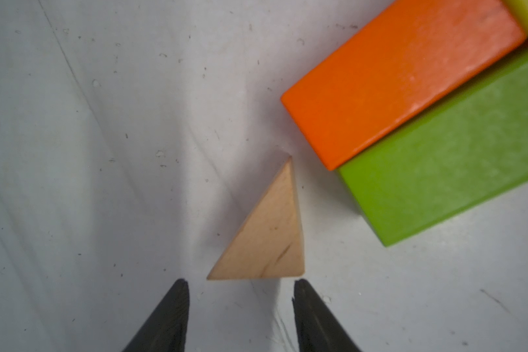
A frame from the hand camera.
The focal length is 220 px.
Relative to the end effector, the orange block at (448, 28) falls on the right.
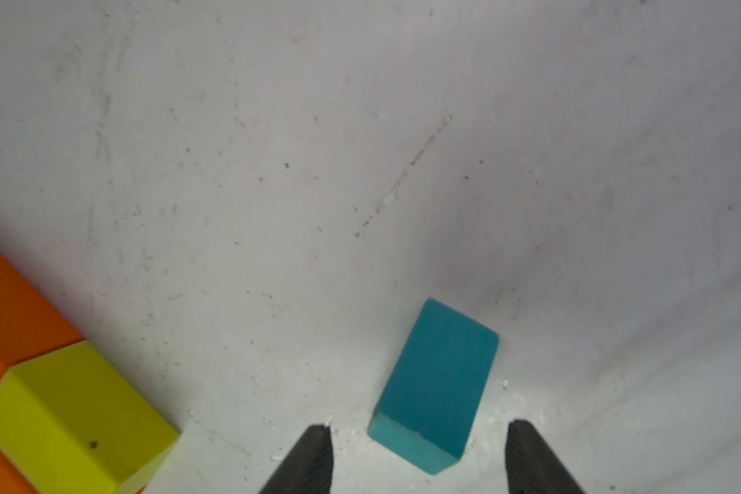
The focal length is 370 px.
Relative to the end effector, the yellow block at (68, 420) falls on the left.
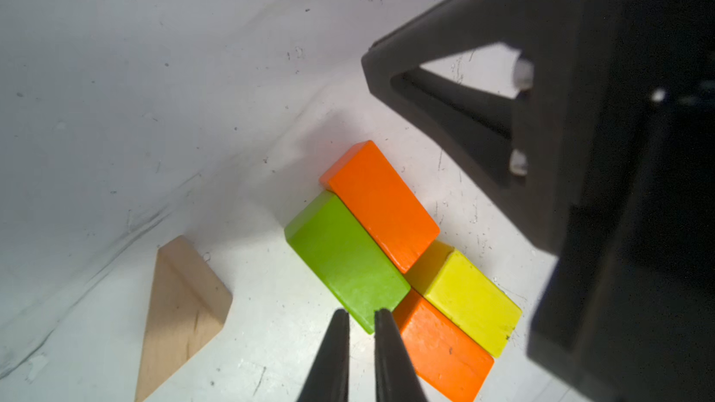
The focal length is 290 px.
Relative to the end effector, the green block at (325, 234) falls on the left.
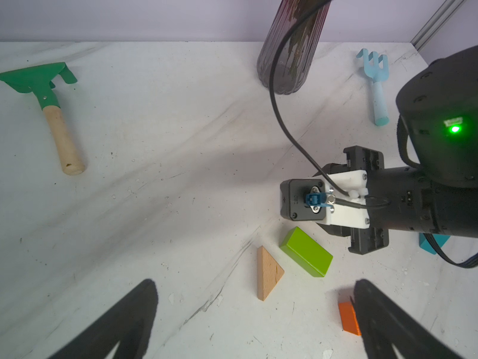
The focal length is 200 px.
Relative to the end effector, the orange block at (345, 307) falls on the right.
